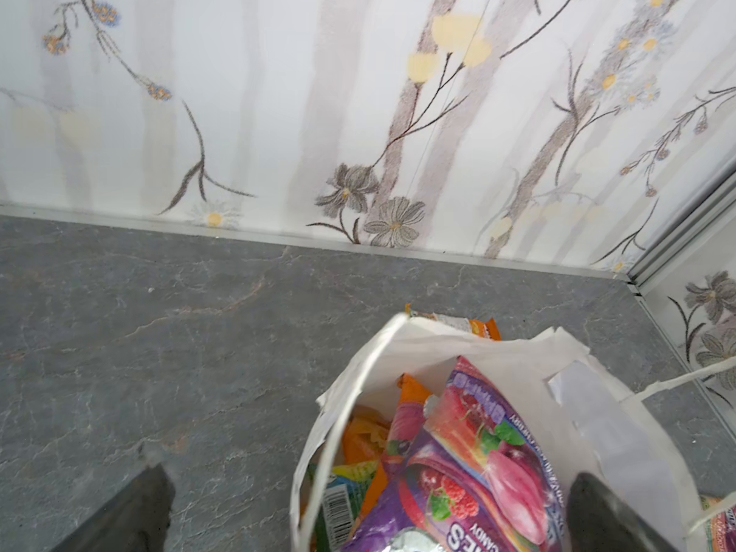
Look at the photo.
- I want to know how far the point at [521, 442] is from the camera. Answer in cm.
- About 27.4 centimeters
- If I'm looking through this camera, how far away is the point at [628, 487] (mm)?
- About 272 millimeters
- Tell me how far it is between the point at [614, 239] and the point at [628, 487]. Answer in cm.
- About 67.8 centimeters
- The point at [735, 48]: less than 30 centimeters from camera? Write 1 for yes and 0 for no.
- 0
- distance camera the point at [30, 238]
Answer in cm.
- About 48.9 centimeters
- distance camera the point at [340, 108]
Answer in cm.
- About 52.6 centimeters
